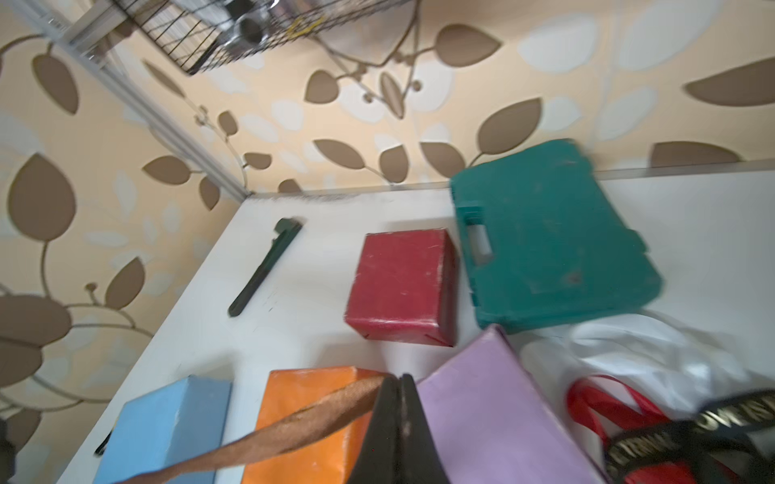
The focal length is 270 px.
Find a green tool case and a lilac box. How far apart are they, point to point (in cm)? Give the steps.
Green tool case: at (566, 268), depth ≈ 30.5 cm
Lilac box: at (501, 439), depth ≈ 22.9 cm
Gap across the image ≈ 16.3 cm
Depth gap = 30.5 − 22.9 = 7.6 cm
Distance = √(gap across the image² + depth gap²) = √(16.3² + 7.6²) = 18.0 cm
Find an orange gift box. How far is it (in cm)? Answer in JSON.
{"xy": [321, 462], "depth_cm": 27.5}
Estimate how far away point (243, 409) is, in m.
0.429
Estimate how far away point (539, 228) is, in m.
0.342
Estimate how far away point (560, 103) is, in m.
0.375
